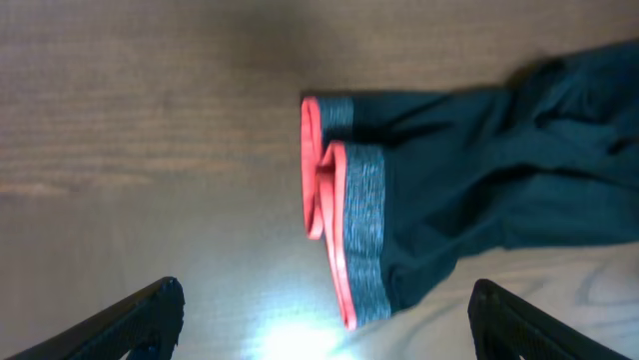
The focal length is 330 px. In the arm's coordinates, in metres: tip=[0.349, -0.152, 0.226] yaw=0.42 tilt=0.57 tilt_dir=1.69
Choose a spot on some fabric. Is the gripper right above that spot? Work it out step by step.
Fabric: pixel (477, 170)
Spot straight below the gripper: (276, 234)
Offset right in the image: about 0.205 m
Offset up in the image: about 0.067 m
Image right, in the arm's axes = (cos(yaw), sin(yaw)) = (cos(0.42), sin(0.42)) = (0.913, 0.408)
Image up, in the arm's axes = (-sin(yaw), cos(yaw)) = (-0.408, 0.913)
Move = offset right * image right + offset up * image up = 0.205 * (0.913, 0.408) + 0.067 * (-0.408, 0.913) = (0.160, 0.145) m
Target = tip + move = (0.349, -0.152) + (0.160, 0.145) = (0.509, -0.007) m
Length of the move = sqrt(0.160^2 + 0.145^2) = 0.216 m
Lined up (within 0.02 m)? 0.216 >= 0.02, so no
